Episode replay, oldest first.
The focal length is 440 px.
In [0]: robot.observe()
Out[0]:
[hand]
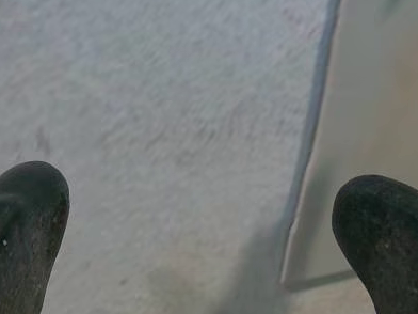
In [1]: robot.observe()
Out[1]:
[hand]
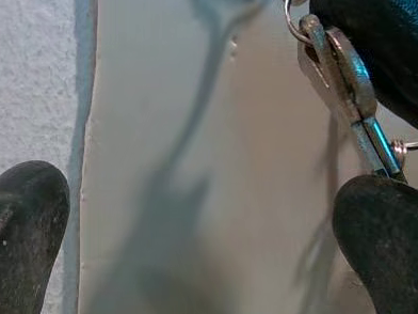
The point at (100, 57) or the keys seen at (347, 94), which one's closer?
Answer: The keys seen at (347, 94).
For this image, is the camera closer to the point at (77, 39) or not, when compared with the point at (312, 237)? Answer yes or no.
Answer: Yes.
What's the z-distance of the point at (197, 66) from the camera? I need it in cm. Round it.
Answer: About 16 centimeters.
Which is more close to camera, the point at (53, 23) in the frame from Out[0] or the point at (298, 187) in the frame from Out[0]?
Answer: The point at (53, 23) in the frame from Out[0].
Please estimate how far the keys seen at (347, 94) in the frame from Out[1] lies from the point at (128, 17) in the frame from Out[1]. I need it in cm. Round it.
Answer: About 8 centimeters.
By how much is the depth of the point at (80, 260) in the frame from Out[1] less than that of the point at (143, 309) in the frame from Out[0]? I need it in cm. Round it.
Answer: 3 centimeters.
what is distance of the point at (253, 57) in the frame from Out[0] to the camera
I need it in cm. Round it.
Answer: About 17 centimeters.
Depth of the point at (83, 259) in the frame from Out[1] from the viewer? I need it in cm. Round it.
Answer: About 15 centimeters.
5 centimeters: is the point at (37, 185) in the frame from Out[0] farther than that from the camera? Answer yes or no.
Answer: Yes.
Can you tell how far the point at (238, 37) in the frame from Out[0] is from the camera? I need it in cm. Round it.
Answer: About 16 centimeters.
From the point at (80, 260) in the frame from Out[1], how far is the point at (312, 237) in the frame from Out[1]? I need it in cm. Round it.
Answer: About 10 centimeters.
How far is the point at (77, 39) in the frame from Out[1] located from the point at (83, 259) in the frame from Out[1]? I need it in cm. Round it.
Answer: About 8 centimeters.
